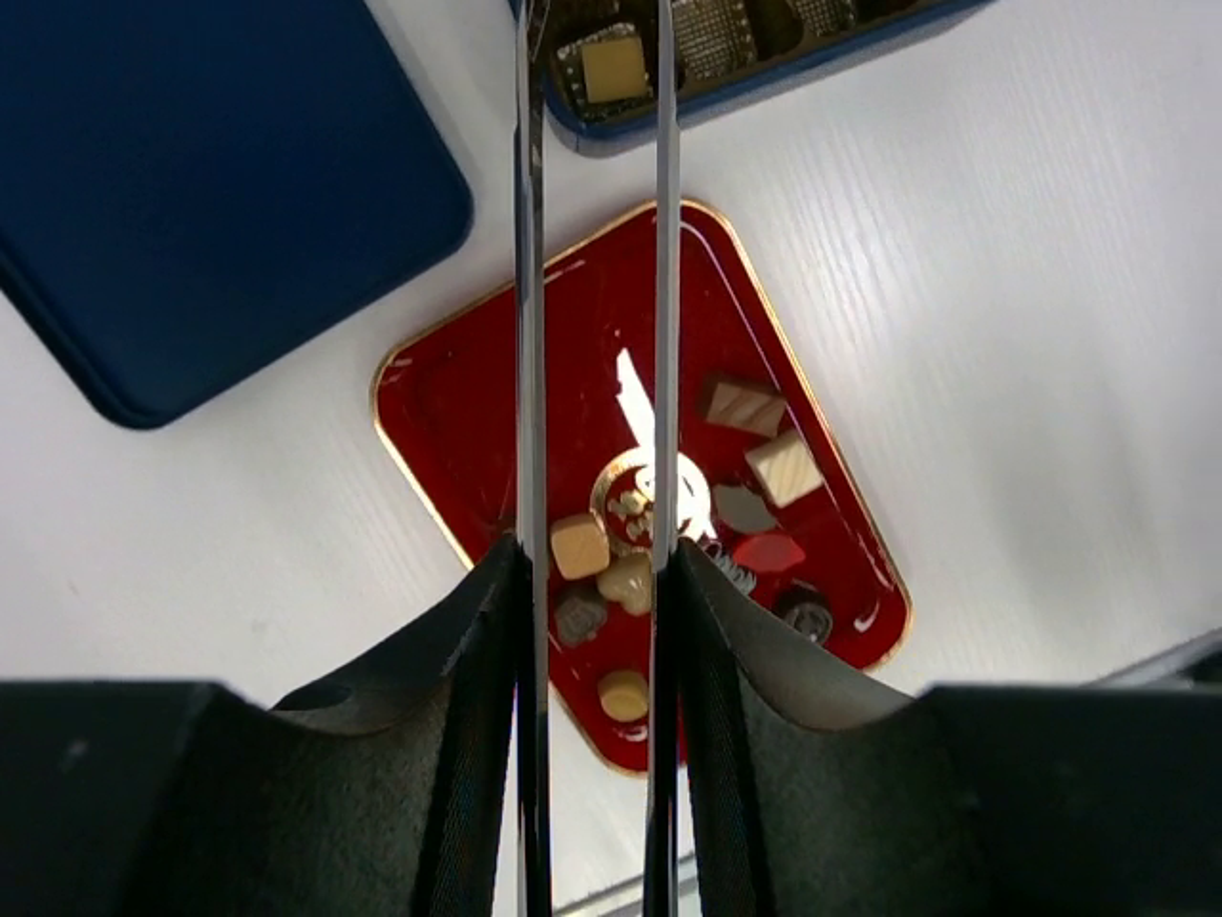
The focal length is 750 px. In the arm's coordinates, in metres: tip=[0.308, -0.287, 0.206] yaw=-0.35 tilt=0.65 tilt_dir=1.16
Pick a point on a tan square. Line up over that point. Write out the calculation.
Tan square: pixel (579, 535)
Spot straight below the gripper: (578, 408)
Offset right in the image ≈ 0.000 m
Offset up in the image ≈ -0.056 m
Image right, in the arm's axes = (cos(yaw), sin(yaw)) = (cos(-0.35), sin(-0.35)) = (0.939, -0.343)
Image up, in the arm's axes = (-sin(yaw), cos(yaw)) = (0.343, 0.939)
Move = offset right × image right + offset up × image up = 0.000 × (0.939, -0.343) + (-0.056) × (0.343, 0.939) = (-0.019, -0.053) m
New position = tip + move = (0.308, -0.287) + (-0.019, -0.053) = (0.289, -0.340) m
Length of the move = √((-0.019)² + (-0.053)²) = 0.056 m
Lined up already (within 0.02 m)? 0.056 ≥ 0.02, so no
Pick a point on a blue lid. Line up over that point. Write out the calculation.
Blue lid: pixel (226, 170)
Spot straight below the gripper: (578, 408)
Offset right in the image ≈ -0.142 m
Offset up in the image ≈ 0.098 m
Image right, in the arm's axes = (cos(yaw), sin(yaw)) = (cos(-0.35), sin(-0.35)) = (0.939, -0.343)
Image up, in the arm's axes = (-sin(yaw), cos(yaw)) = (0.343, 0.939)
Move = offset right × image right + offset up × image up = -0.142 × (0.939, -0.343) + 0.098 × (0.343, 0.939) = (-0.100, 0.141) m
New position = tip + move = (0.308, -0.287) + (-0.100, 0.141) = (0.208, -0.146) m
Length of the move = √((-0.100)² + 0.141²) = 0.173 m
Lined up already (within 0.02 m)? 0.173 ≥ 0.02, so no
